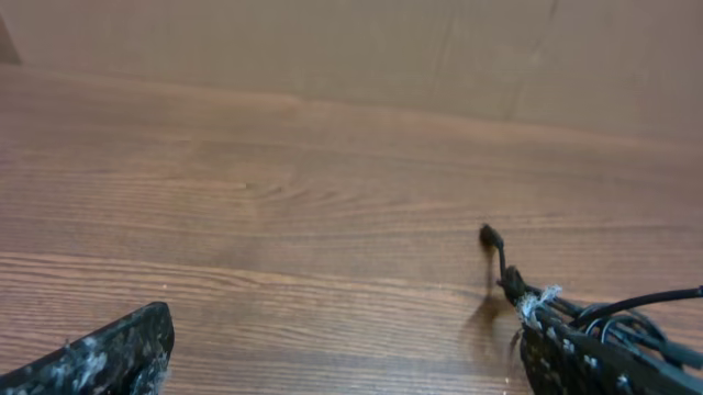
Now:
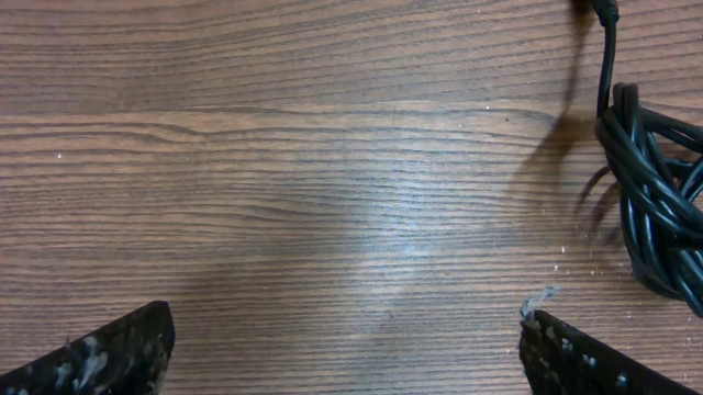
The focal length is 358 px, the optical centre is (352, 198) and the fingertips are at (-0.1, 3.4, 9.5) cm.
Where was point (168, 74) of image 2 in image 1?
[246, 251]
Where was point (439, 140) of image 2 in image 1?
[411, 302]
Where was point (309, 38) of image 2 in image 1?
[332, 243]
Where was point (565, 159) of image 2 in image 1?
[494, 321]
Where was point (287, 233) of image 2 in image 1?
[306, 349]
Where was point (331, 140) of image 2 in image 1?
[341, 295]
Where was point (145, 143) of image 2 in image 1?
[222, 284]
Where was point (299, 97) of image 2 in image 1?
[323, 270]
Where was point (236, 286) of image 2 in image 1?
[263, 383]
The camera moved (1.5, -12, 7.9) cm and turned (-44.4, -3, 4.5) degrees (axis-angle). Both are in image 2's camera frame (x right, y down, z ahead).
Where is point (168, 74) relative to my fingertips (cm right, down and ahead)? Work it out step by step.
Same point in image 1: (246, 251)
Lens distortion: small
Without the rotation = (246, 251) rotated by (44.4, 3, -4.5) degrees = (240, -49)
Shift in y = -49 - 74 = -123 px
Pixels from centre = -49 - 198 = -247 px
Depth = (focal length * move down - pixels from centre * move ahead) / shift = (358 * (-12) - (-247) * 7.9) / (-123) = (-4296 - (-1951.3)) / (-123) = -2344.7 / (-123) = 19.1 cm
Right of the camera = (x - centre x) * depth / focal length = (168 - 352) * 19.1 / 358 = -9.8 cm
Down from the camera = (y - centre y) * depth / focal length = (74 - 198) * 19.1 / 358 = -6.6 cm
From the fingertips = (right, down, depth) - fingertips = (-9.8, -6.6, 19.1) - (-0.1, 3.4, 9.5) = (-9.7, -10.0, 9.6) cm
Between the fingers? no
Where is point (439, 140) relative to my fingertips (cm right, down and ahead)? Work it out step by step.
Same point in image 1: (411, 302)
Lens distortion: small
Without the rotation = (411, 302) rotated by (44.4, 3, -4.5) degrees = (435, -1)
Shift in y = -1 - 140 = -141 px
Pixels from centre = -1 - 198 = -199 px
Depth = (focal length * move down - pixels from centre * move ahead) / shift = (358 * (-12) - (-199) * 7.9) / (-141) = (-4296 - (-1572.1)) / (-141) = -2723.9 / (-141) = 19.3 cm
Right of the camera = (x - centre x) * depth / focal length = (439 - 352) * 19.3 / 358 = 4.7 cm
Down from the camera = (y - centre y) * depth / focal length = (140 - 198) * 19.3 / 358 = -3.1 cm
From the fingertips = (right, down, depth) - fingertips = (4.7, -3.1, 19.3) - (-0.1, 3.4, 9.5) = (4.8, -6.5, 9.8) cm
Between the fingers? no
